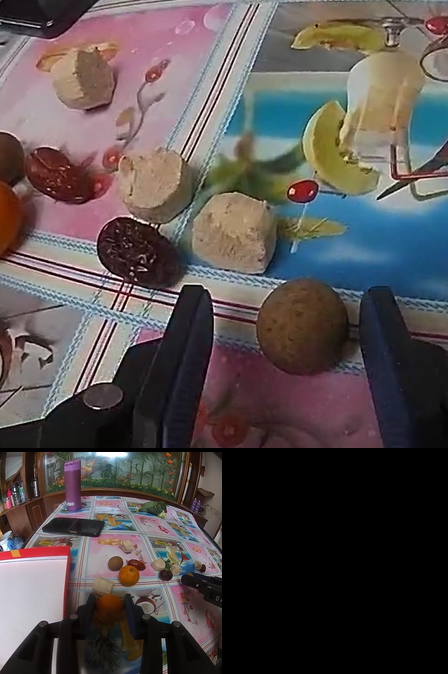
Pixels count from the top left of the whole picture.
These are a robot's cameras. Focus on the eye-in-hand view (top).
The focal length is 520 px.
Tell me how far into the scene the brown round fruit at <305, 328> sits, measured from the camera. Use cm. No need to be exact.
11 centimeters.
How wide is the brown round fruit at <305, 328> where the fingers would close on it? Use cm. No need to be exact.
2 centimeters.
